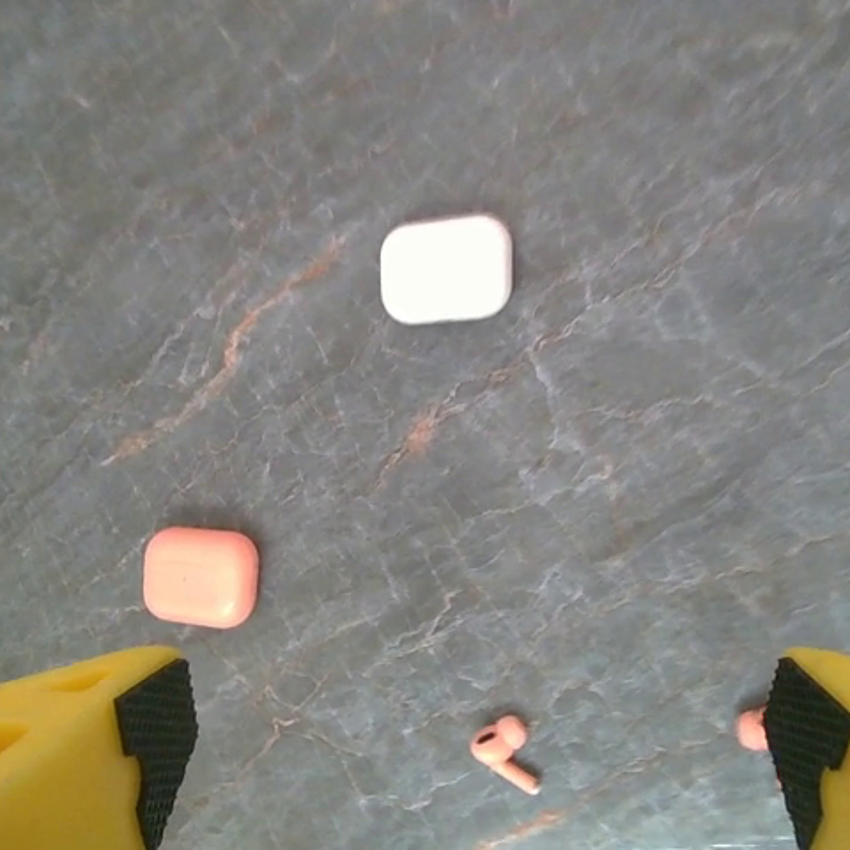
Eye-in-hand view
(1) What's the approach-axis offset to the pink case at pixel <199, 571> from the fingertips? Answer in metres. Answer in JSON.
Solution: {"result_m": 0.188}
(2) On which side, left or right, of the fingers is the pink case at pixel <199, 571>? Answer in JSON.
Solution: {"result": "left"}
